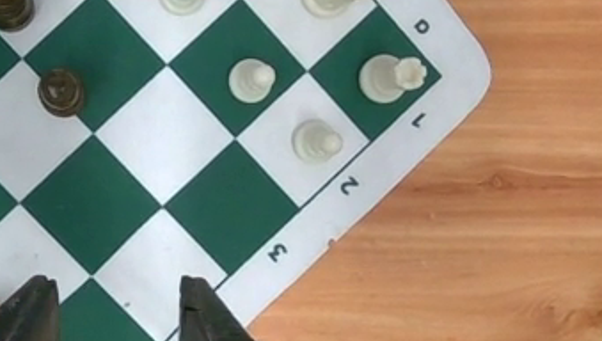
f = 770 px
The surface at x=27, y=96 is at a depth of 0.26 m.
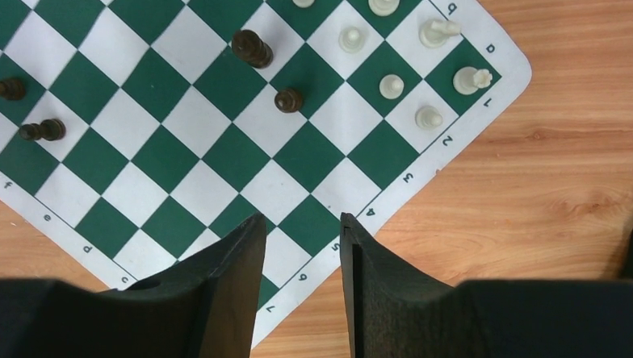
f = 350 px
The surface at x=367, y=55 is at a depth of 0.23 m.
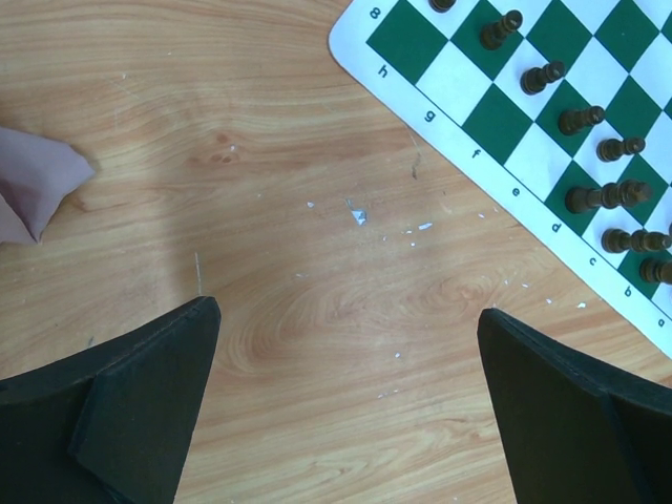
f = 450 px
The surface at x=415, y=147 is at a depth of 0.27 m.
